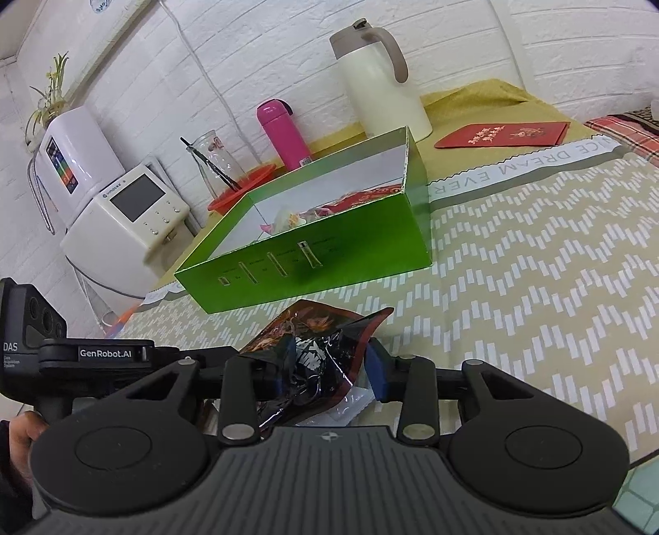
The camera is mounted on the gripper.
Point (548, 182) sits 23.6 centimetres from the camera.
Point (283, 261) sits 26.7 centimetres from the camera.
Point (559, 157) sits 25.8 centimetres from the camera.
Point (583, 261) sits 15.6 centimetres from the camera.
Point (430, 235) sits 26.3 centimetres from the camera.
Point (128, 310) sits 80.9 centimetres from the camera.
